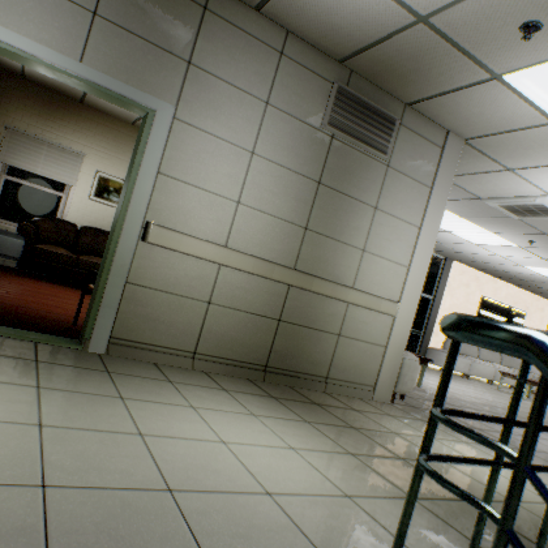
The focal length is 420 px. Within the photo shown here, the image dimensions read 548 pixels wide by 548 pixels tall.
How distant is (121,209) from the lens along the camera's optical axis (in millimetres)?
3349

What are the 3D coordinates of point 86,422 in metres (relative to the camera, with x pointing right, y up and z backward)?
(-0.97, -0.76, -2.04)

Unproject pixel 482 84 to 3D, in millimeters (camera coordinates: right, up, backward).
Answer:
(1891, 1763, -4164)

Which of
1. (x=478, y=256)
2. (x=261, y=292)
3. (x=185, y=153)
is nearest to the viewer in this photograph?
(x=185, y=153)

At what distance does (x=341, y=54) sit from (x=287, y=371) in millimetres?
3195

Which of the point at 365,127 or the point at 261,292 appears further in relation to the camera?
the point at 365,127

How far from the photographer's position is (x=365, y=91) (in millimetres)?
4550

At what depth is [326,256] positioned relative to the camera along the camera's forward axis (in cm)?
454

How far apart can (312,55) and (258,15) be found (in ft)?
2.14

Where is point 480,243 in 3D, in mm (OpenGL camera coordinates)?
(4679, 715, -10370)

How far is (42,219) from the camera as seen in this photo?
22.7 ft

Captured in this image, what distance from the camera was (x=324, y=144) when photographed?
14.3 ft

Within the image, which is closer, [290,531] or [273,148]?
[290,531]

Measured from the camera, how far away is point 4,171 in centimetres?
702

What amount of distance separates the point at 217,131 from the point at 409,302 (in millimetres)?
3039

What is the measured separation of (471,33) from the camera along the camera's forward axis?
3519mm

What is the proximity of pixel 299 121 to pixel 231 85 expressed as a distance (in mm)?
782

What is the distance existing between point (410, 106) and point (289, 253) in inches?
86.5

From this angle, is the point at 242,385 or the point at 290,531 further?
the point at 242,385

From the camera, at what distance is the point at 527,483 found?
143 inches

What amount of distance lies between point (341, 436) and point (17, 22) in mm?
3876

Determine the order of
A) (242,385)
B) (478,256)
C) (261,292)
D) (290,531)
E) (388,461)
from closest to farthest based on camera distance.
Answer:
(290,531)
(388,461)
(242,385)
(261,292)
(478,256)

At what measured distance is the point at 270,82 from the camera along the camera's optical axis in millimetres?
3948
